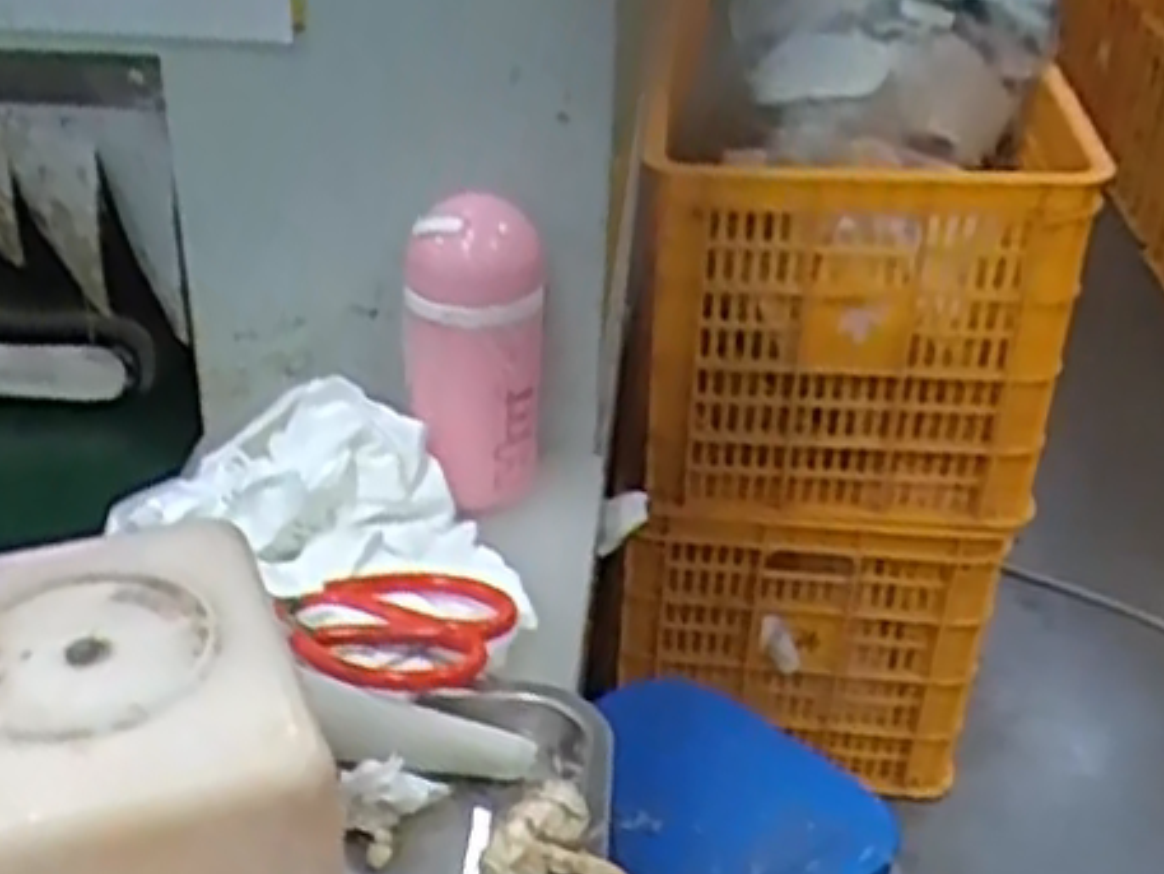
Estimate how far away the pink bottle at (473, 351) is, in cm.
80.7
